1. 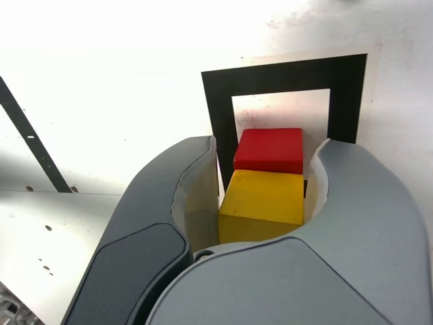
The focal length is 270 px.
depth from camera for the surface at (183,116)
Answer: Roughly 7.7 inches.
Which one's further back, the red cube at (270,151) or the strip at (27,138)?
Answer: The strip is more distant.
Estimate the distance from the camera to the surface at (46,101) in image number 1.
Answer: Close to 8.6 inches.
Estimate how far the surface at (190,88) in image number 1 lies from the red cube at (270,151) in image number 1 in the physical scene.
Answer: Roughly 2.8 inches in a straight line.
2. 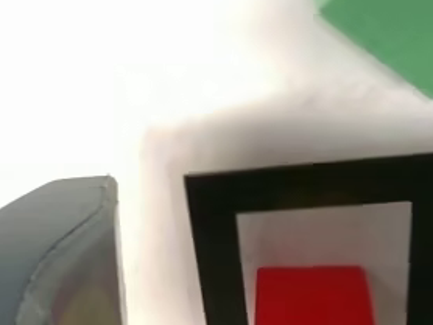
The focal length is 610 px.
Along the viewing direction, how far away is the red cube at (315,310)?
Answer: Maybe 8.7 inches.
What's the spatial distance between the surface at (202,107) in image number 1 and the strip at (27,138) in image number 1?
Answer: Best guess: 7.1 inches.
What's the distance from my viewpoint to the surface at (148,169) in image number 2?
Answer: I'd say 9.1 inches.
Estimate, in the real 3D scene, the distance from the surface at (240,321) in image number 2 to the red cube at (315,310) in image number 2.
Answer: Around 1.8 inches, point to point.
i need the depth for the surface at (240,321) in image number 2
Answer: The surface at (240,321) in image number 2 sits about 10.1 inches away.
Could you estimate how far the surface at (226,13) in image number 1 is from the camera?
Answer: The camera is 5.9 inches from the surface at (226,13) in image number 1.
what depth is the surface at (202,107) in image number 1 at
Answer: Maybe 7.4 inches.
